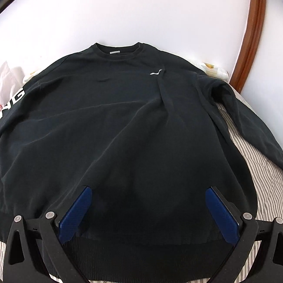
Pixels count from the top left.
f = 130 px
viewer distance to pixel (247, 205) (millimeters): 121
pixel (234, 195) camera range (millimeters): 130
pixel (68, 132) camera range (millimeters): 186
